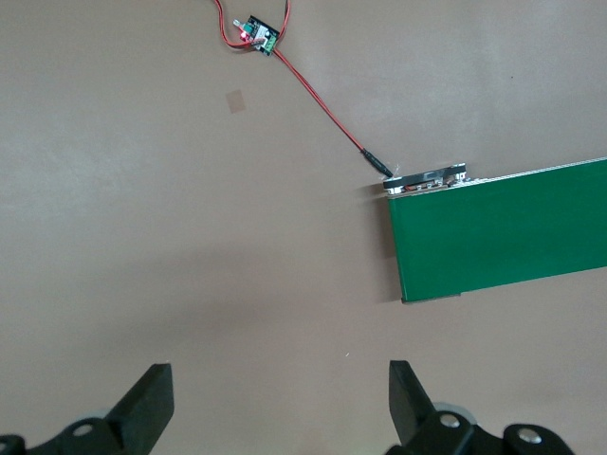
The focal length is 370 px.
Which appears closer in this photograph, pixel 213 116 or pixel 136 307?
pixel 213 116

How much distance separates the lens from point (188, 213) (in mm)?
573

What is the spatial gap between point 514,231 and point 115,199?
589 millimetres

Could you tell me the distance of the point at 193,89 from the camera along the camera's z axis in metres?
0.540

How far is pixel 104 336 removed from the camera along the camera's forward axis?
24.09 inches

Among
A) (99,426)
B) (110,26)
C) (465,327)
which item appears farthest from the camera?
(465,327)

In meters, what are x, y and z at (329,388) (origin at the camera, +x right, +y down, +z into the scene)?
(0.039, 0.266, 0.622)

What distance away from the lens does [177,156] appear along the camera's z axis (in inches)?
21.96

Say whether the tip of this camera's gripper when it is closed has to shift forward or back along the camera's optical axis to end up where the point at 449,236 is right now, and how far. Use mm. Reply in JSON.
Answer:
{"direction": "forward", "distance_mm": 337}

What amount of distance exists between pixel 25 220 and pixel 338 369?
56.0cm

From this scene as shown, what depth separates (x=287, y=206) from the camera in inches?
22.38

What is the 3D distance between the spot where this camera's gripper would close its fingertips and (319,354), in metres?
0.470

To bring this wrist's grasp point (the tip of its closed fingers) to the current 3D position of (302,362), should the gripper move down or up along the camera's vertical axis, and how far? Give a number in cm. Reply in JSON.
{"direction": "down", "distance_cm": 15.7}

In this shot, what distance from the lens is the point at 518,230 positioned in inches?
19.57

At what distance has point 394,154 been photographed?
0.551 metres

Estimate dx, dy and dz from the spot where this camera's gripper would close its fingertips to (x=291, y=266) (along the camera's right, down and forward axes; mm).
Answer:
(-13, -6, 421)

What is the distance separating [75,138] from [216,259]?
0.923ft

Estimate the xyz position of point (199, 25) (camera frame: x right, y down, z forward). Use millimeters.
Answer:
(-153, -297, 523)

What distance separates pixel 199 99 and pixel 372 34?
267mm

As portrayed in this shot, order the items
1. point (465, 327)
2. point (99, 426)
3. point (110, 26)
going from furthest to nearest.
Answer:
1. point (465, 327)
2. point (110, 26)
3. point (99, 426)

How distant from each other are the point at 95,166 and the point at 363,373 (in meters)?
0.544

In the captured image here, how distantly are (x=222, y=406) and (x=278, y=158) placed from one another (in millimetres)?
432

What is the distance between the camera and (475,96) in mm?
534

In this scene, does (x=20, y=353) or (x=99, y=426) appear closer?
(x=99, y=426)

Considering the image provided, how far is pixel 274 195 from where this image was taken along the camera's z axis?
0.566 meters

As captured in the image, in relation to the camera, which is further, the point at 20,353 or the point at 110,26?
the point at 20,353

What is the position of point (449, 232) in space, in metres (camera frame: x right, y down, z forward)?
(0.195, 0.001, 0.501)
